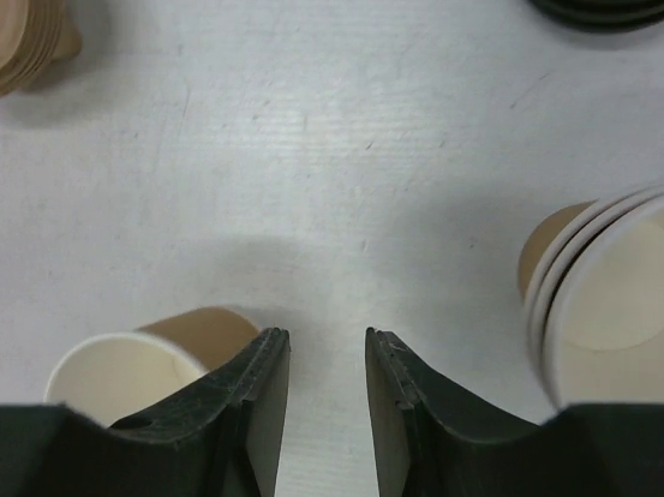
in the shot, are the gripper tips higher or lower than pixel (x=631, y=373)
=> Higher.
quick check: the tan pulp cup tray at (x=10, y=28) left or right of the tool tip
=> Left.
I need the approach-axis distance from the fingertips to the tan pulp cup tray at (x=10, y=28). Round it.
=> 0.13 metres.
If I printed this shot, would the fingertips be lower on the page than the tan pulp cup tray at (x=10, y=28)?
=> Yes.
